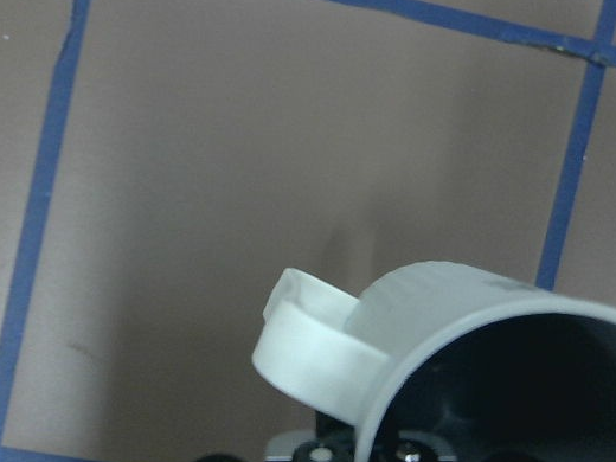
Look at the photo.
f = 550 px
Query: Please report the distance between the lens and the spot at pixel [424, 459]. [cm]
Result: Somewhere near 11.4 cm.
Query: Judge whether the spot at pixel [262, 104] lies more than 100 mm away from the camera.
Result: yes
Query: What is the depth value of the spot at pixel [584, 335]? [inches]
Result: Roughly 7.1 in.
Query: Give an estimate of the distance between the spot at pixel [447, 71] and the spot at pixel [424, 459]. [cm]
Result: Best guess: 19.4 cm.
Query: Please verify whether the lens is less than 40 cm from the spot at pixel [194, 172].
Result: yes
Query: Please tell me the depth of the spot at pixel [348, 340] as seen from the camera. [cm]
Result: The spot at pixel [348, 340] sits about 13.5 cm away.
